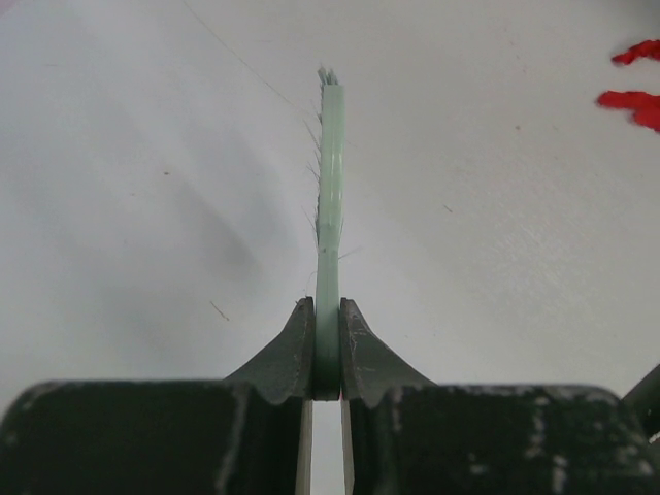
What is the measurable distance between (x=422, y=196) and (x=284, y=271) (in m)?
0.151

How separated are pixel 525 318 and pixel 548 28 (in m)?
0.283

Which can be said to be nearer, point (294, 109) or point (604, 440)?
point (604, 440)

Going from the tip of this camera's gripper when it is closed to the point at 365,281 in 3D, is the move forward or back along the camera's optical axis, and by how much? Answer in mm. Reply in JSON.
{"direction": "forward", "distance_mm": 234}

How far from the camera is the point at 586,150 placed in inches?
15.07

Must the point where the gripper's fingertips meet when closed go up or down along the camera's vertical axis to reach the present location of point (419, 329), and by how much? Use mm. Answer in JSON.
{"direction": "down", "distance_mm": 56}

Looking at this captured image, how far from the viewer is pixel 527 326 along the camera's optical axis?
0.375m

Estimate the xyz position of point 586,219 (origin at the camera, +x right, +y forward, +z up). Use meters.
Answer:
(0.240, 0.379, 0.030)

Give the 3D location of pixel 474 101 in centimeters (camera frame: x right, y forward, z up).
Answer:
(13.7, 38.9, 14.5)

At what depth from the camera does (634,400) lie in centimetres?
36.8

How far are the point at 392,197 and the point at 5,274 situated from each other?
1.283 feet

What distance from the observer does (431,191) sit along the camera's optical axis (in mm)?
386

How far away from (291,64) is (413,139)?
0.142m

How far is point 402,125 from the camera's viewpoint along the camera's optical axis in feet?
1.282

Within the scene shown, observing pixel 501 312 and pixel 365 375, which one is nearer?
pixel 365 375

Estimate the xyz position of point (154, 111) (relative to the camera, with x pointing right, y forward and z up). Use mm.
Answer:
(-180, 402, 139)

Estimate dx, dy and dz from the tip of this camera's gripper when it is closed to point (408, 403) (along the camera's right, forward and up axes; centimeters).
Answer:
(0.9, -10.9, 0.2)

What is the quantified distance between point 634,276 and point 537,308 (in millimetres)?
96

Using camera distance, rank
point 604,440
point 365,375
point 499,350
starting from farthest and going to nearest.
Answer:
point 499,350, point 365,375, point 604,440

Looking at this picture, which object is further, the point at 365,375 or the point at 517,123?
the point at 517,123

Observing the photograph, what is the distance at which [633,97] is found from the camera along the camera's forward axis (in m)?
0.381

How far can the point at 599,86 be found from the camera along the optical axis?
386mm

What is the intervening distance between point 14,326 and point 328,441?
32.8 cm

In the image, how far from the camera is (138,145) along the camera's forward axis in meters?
0.400

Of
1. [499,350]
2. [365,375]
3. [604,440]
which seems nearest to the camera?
[604,440]

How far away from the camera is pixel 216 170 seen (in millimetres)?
396

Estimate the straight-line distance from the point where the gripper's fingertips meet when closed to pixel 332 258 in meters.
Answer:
0.019
